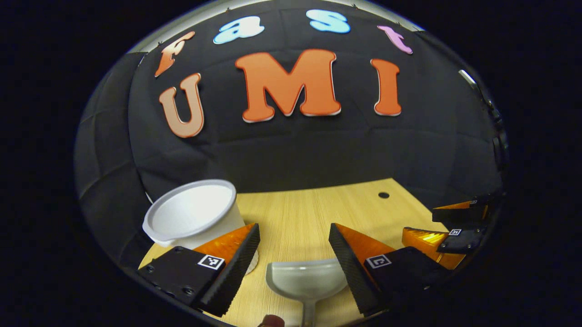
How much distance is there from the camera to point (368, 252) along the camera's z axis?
0.230 ft

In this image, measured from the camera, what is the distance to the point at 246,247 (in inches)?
3.59

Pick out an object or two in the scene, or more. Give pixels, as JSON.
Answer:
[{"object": "dustpan", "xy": [307, 280]}, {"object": "tabletop", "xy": [299, 214]}, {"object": "white bin", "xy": [193, 217]}]

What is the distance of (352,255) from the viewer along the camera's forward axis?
0.234 feet
